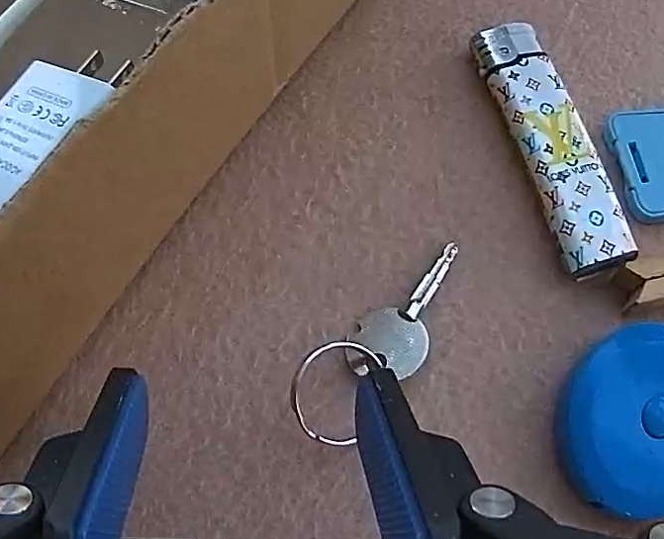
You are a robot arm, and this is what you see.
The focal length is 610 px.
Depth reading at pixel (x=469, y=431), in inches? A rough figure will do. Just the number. 6
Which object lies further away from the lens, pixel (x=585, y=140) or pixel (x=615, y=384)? pixel (x=585, y=140)
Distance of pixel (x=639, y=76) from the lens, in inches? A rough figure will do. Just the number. 7
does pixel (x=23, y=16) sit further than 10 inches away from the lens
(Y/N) N
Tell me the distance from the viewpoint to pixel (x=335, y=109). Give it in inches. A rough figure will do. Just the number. 7
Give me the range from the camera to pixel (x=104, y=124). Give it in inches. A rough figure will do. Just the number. 4
